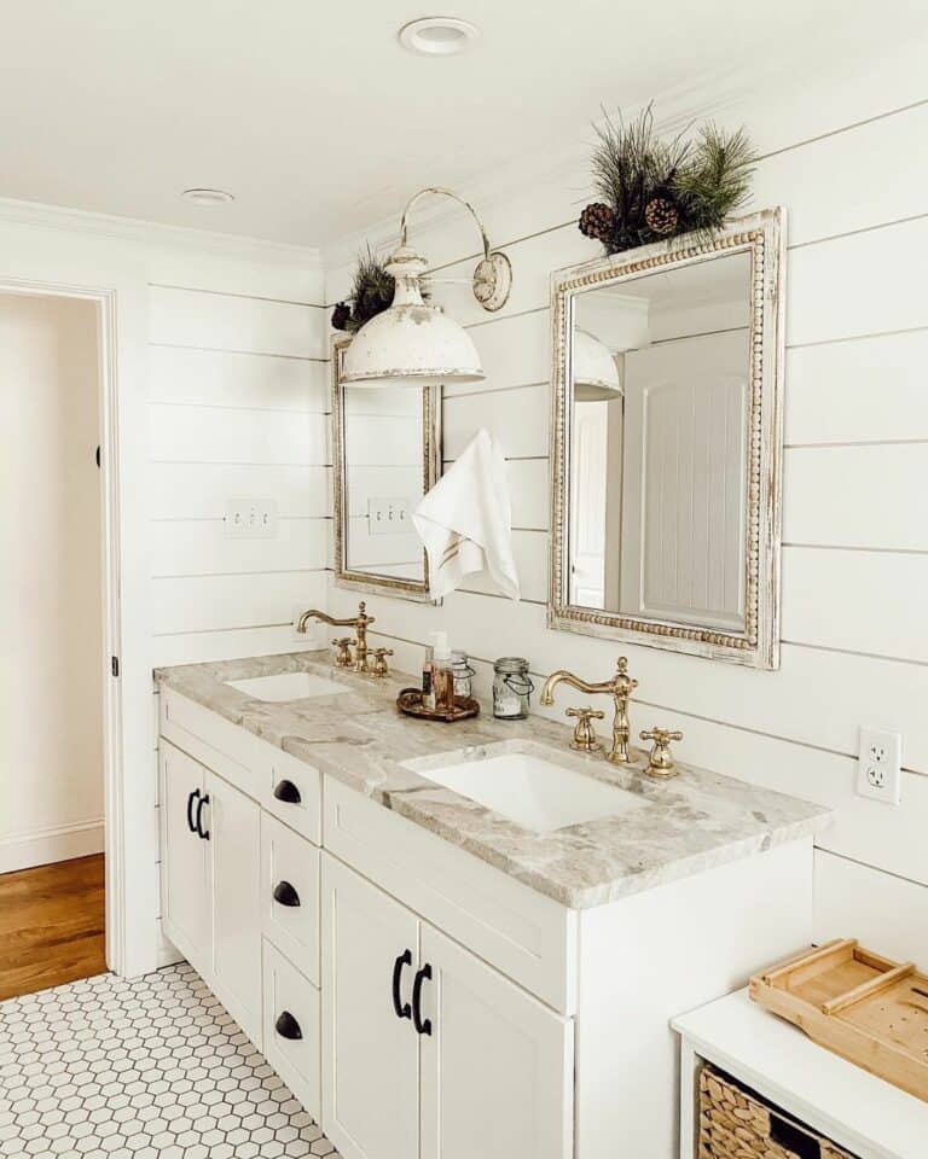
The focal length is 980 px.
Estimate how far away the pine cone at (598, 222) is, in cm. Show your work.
Edge pixels: (600, 202), (600, 242)
Real size ≈ 8.1 cm
Size in pixels = 242 − 202 = 40 px
Distance = focal length × real size / size in pixels = 980 × 8.1 / 40 = 198.4 cm
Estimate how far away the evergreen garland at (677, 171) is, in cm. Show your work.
Edge pixels: (593, 174), (752, 174)
Real size ≈ 31.0 cm
Size in pixels = 752 − 593 = 159 px
Distance = focal length × real size / size in pixels = 980 × 31.0 / 159 = 191.1 cm
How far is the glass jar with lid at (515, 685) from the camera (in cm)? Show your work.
Edge pixels: (513, 657), (513, 720)
Real size ≈ 14.8 cm
Size in pixels = 720 − 657 = 63 px
Distance = focal length × real size / size in pixels = 980 × 14.8 / 63 = 230.2 cm
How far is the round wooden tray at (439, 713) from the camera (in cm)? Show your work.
Edge pixels: (396, 701), (479, 714)
Real size ≈ 19.9 cm
Size in pixels = √((479 − 396)² + (714 − 701)²) = 84 px
Distance = focal length × real size / size in pixels = 980 × 19.9 / 84 = 232.2 cm
